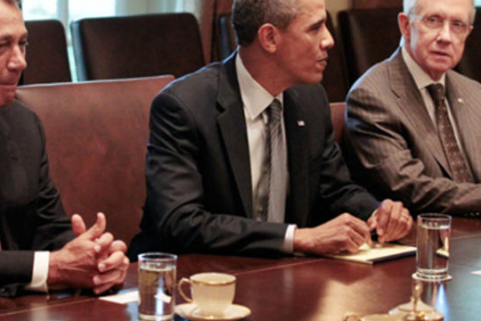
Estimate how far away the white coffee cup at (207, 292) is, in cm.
268.0
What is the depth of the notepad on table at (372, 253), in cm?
331.5
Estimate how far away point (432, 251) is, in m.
3.083
